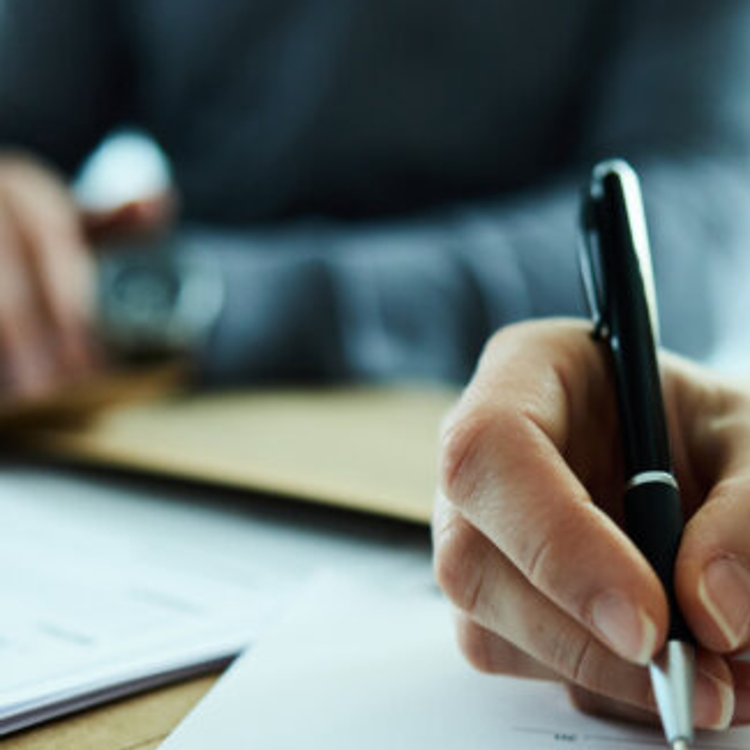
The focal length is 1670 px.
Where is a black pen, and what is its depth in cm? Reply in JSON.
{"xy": [640, 414], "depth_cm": 34.3}
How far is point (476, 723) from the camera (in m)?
0.335
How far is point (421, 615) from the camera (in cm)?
38.7
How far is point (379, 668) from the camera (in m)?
0.359
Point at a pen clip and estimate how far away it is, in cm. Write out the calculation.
Location: (594, 268)
Endpoints: (587, 190), (603, 340)
Size in pixels = √((603 − 587)² + (340 − 190)²) = 151 px
Actual size ≈ 3.5 cm
Distance from the camera = focal length × actual size ÷ size in pixels = 1670 × 3.5 ÷ 151 = 38.7 cm
